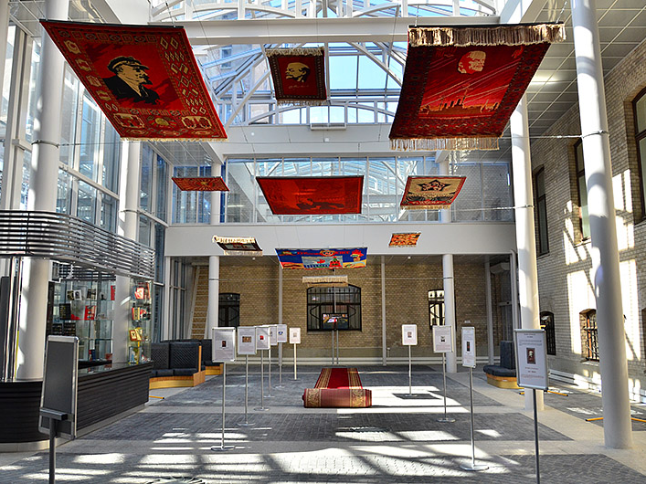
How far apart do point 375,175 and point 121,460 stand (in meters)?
15.5

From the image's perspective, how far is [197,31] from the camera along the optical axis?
38.0ft

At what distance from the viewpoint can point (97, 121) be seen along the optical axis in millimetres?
14039

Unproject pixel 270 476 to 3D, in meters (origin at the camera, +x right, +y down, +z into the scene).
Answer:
(-0.60, 2.70, 6.30)

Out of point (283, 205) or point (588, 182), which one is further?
point (283, 205)

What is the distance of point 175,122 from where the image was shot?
8459 millimetres

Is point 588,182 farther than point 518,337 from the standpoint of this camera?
Yes

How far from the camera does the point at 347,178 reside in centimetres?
1109

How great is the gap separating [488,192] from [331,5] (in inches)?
350

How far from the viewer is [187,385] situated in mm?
15121

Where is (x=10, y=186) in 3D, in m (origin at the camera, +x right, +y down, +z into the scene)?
(-5.78, -1.02, 10.15)

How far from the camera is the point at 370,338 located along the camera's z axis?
22.8 metres

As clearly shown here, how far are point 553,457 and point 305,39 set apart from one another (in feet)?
29.6

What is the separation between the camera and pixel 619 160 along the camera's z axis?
498 inches

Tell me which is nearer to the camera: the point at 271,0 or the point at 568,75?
the point at 568,75

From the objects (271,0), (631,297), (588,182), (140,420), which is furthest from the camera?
(271,0)

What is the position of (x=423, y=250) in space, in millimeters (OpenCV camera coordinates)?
(3532, 305, 19140)

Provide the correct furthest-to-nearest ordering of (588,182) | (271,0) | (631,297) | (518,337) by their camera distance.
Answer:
(271,0) > (631,297) > (588,182) > (518,337)

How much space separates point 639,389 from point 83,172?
45.1ft

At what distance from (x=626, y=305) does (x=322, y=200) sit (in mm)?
7375

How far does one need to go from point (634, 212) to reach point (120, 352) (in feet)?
37.5

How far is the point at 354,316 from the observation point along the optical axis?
75.3 ft

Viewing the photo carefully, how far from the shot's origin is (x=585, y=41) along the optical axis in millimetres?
8182
